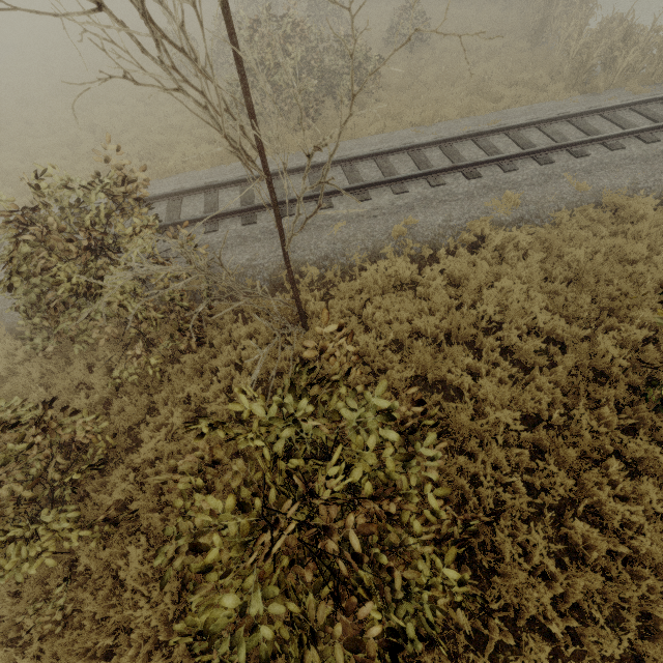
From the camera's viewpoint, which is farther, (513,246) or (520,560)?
(513,246)

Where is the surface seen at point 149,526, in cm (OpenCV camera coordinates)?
(-291, 312, 530)

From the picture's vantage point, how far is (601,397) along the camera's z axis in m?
5.79

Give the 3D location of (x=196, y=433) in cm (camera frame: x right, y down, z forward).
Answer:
(-246, 186, 604)

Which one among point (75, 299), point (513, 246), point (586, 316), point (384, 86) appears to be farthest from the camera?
point (384, 86)

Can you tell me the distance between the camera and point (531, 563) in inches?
177

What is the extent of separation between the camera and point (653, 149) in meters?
9.09

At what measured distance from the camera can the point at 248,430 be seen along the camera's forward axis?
4.20 meters

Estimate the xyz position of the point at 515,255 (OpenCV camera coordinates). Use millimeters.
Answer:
(4351, -1802, 7844)

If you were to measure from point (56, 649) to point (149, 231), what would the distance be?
5820 millimetres

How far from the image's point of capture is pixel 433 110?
1130cm

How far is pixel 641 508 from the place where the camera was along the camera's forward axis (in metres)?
4.60

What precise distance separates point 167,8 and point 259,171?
1.68m

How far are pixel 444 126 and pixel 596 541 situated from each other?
38.9 feet

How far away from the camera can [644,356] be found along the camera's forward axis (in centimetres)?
583

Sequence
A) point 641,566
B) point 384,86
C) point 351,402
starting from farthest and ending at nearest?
point 384,86, point 641,566, point 351,402

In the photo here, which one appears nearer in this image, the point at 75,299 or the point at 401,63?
the point at 75,299

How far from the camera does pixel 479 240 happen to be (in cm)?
822

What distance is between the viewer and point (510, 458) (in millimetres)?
5406

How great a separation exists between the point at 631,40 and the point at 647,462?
15763mm

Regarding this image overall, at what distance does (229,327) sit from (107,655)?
5.43m

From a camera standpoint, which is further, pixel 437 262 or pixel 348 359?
pixel 437 262
